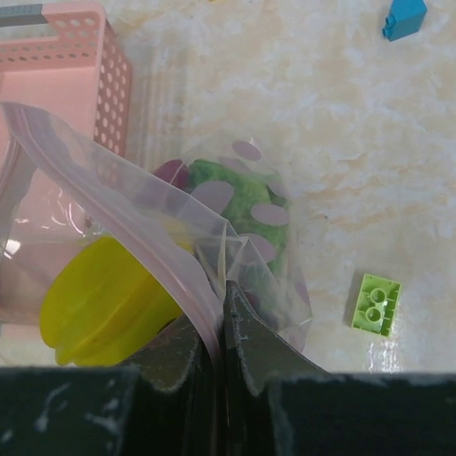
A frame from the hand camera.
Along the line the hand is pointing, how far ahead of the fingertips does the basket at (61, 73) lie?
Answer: 34.7 cm
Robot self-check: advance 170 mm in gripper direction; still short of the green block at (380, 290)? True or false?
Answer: false
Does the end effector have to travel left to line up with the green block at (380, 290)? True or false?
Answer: false
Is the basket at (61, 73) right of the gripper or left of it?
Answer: left
